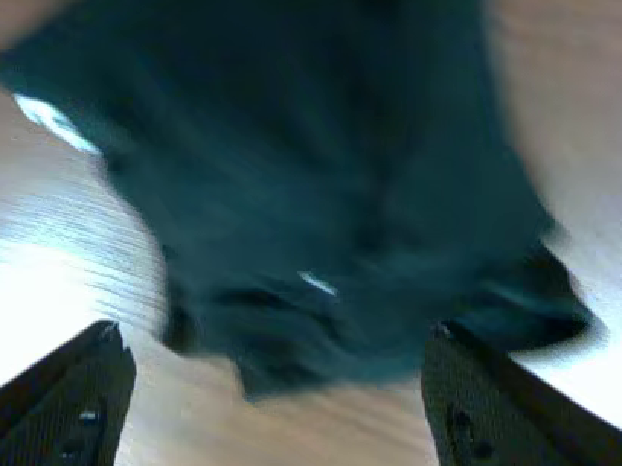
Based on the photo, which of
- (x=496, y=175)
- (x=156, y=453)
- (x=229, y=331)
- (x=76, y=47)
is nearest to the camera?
(x=76, y=47)

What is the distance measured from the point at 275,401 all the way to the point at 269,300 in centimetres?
6.2

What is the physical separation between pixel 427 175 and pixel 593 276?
2.84 inches

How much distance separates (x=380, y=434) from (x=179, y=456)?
4.62 inches

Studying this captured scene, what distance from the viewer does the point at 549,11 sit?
164mm

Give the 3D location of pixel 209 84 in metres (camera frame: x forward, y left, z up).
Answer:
(0.169, 0.036, 0.052)

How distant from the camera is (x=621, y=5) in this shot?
0.159 m

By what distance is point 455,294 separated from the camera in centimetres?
19.6

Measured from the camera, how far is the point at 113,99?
16.3cm

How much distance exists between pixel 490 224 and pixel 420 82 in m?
0.057

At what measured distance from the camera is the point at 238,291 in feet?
0.699

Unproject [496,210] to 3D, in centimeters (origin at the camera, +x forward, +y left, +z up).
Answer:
(18.3, -6.6, 0.8)

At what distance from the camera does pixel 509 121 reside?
0.178 metres

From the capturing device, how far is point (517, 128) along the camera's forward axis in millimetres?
178

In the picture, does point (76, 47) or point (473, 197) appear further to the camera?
point (473, 197)

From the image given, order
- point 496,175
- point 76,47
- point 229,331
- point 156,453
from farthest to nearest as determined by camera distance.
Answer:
1. point 156,453
2. point 229,331
3. point 496,175
4. point 76,47

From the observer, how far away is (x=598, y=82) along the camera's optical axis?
0.551 ft

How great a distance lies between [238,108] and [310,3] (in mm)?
44

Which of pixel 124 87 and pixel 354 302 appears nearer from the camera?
pixel 124 87

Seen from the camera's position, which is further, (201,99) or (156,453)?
(156,453)

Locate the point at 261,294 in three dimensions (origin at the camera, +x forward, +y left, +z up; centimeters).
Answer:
(21.2, 2.2, -2.6)

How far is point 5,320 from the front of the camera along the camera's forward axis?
0.900 feet

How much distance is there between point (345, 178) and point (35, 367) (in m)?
0.128
